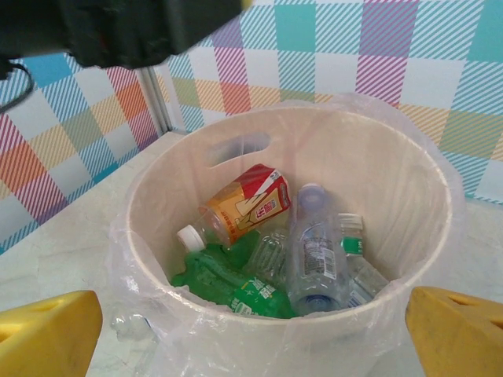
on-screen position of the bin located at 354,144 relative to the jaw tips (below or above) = above
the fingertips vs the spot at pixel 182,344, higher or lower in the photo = higher
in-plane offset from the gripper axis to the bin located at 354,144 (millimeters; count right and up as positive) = [+115, -34]
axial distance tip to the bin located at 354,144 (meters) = 0.262
